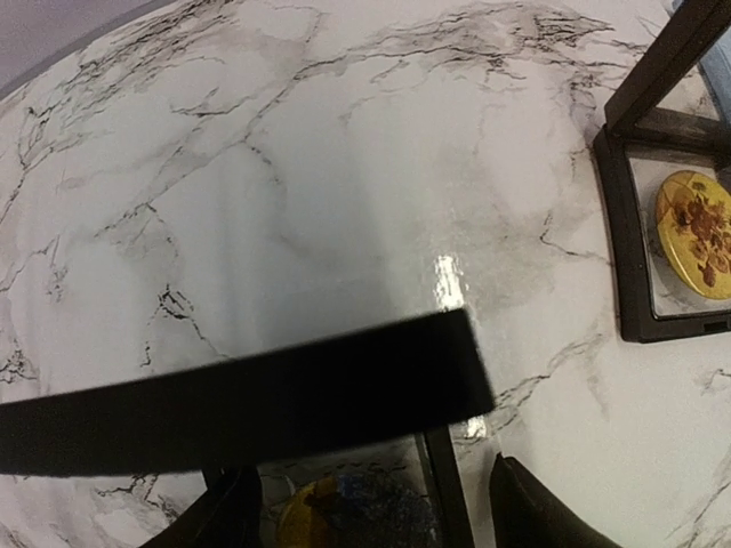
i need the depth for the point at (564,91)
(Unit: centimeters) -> Depth: 11.5 centimeters.
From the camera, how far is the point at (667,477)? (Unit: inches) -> Roughly 3.6 inches.
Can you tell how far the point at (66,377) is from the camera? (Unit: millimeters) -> It's roughly 110 millimeters from the lens.
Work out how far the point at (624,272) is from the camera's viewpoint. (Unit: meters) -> The point at (624,272) sits about 0.099 meters away.
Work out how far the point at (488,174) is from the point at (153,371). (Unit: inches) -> Just about 4.8 inches.
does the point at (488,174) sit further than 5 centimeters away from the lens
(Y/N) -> Y.
